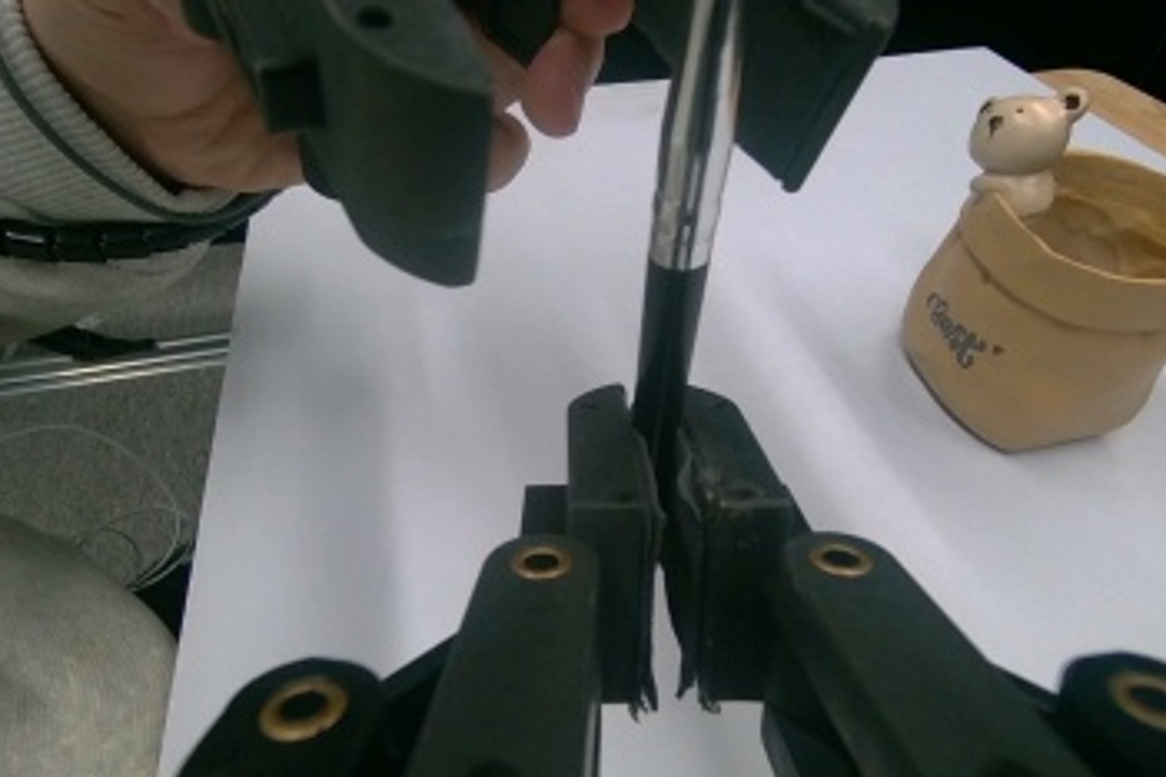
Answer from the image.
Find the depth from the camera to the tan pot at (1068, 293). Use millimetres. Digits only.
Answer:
206
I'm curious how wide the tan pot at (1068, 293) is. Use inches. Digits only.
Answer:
3.0
